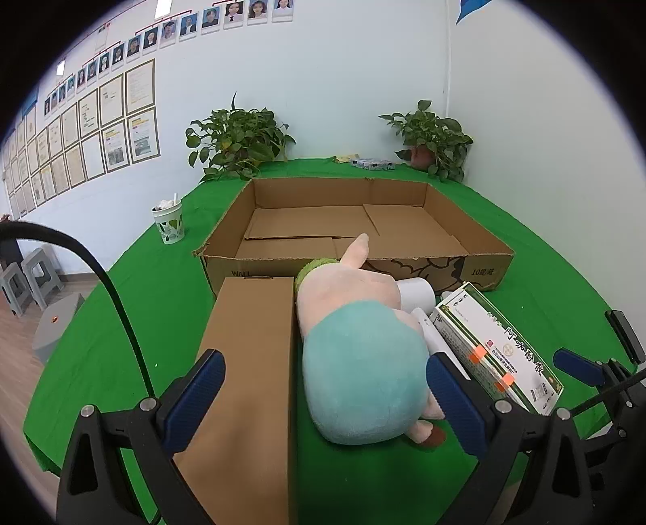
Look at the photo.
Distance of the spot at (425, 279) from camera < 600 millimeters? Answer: yes
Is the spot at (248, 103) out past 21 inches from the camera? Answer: yes
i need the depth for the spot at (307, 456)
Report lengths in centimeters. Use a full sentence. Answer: Along the camera's viewing axis, the spot at (307, 456) is 13.8 centimeters out.
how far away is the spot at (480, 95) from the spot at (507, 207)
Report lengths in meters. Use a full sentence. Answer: A straight line from the spot at (507, 207) to the spot at (480, 95) would be 0.503 meters long.
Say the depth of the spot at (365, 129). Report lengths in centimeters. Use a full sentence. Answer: The spot at (365, 129) appears at a camera distance of 112.1 centimeters.
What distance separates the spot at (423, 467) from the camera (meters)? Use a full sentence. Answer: The spot at (423, 467) is at a depth of 0.129 meters.
